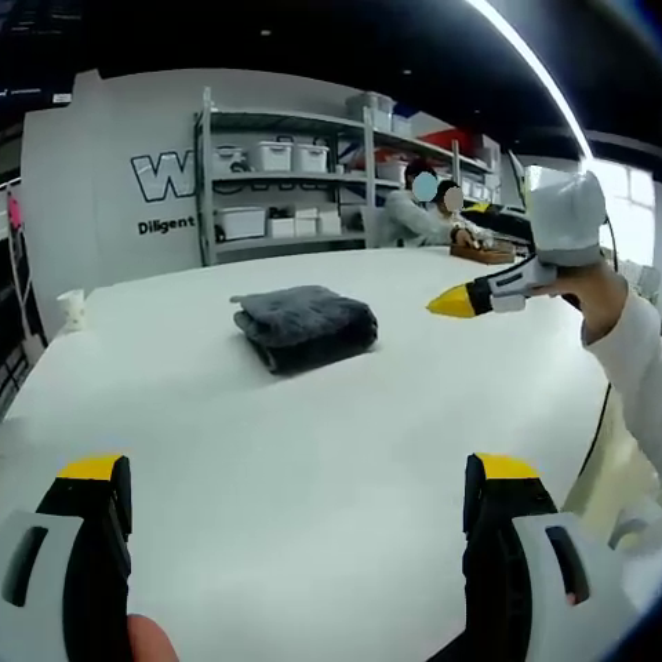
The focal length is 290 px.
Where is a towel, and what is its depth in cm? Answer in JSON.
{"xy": [305, 327], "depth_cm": 37.2}
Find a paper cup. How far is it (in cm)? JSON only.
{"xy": [72, 302], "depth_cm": 51.0}
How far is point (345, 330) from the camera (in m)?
0.41
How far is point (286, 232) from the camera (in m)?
2.55
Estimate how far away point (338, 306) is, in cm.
40.5
